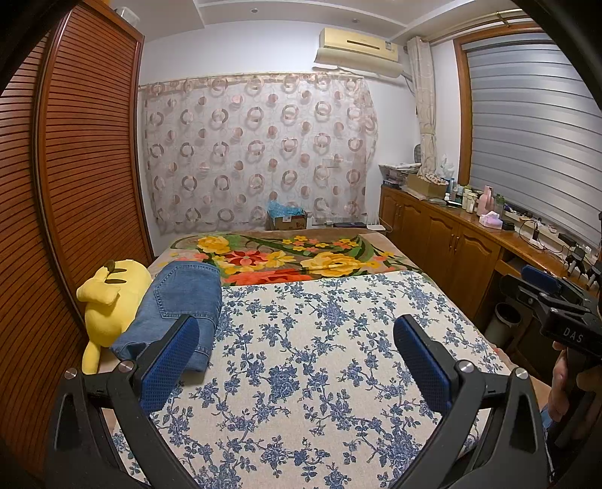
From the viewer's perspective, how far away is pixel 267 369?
0.330 metres

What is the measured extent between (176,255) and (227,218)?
99.9cm

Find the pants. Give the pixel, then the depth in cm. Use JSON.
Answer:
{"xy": [177, 305], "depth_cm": 37.5}

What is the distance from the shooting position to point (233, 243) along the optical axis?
136.9 cm

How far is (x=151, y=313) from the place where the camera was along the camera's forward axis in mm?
348

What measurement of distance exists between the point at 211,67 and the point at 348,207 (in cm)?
194.6

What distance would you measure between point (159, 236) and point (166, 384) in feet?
7.844

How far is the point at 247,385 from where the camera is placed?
0.299 m

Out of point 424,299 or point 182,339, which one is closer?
point 182,339

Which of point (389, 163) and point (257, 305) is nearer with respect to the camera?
point (257, 305)

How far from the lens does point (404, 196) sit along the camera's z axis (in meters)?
1.884

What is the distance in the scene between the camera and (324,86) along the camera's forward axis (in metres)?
1.745

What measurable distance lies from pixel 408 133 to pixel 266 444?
2.641m

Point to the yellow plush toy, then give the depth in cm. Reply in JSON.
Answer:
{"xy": [109, 301], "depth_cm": 47.5}

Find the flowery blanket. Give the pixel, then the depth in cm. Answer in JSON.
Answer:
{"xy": [286, 260], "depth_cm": 121.0}

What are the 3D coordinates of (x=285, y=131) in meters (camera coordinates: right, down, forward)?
(-0.092, -1.092, 1.897)

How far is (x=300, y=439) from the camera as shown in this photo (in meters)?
0.223

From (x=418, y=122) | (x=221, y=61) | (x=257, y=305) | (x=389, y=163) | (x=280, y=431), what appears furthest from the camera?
(x=389, y=163)

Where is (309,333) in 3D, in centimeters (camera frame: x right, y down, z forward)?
(2.6, 14.7, 40.5)

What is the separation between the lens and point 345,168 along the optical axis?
6.878ft

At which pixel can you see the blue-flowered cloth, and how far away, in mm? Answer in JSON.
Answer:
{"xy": [320, 376], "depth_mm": 318}
